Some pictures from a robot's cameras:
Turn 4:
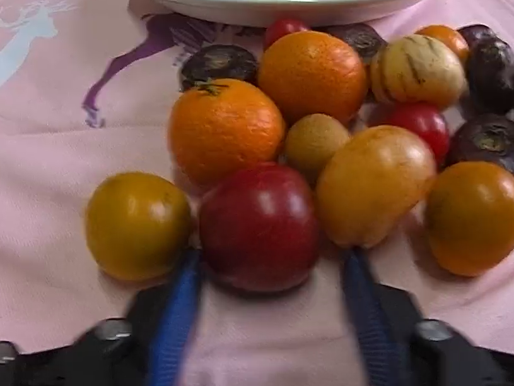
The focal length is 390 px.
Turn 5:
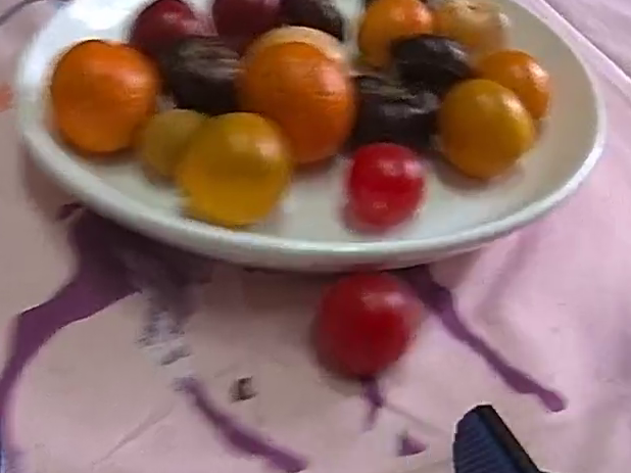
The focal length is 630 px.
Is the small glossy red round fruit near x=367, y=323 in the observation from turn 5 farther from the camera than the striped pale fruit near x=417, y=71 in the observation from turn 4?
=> yes
